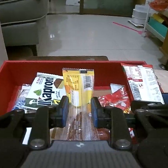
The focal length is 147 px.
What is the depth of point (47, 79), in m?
0.21
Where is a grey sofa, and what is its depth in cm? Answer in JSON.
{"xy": [22, 12], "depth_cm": 64.4}
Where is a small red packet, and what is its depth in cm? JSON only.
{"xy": [115, 99], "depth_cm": 21.3}
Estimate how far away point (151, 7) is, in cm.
96.7
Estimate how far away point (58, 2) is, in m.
2.25
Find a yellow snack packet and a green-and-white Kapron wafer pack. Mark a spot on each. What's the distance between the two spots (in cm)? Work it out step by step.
Yellow snack packet: pixel (78, 85), depth: about 17.3 cm
Green-and-white Kapron wafer pack: pixel (45, 92), depth: about 18.4 cm
Difference in the image plane: about 4.5 cm
Depth difference = 18.4 - 17.3 = 1.1 cm
Distance = sqrt(difference in the image plane^2 + depth difference^2) = sqrt(4.5^2 + 1.1^2) = 4.6 cm
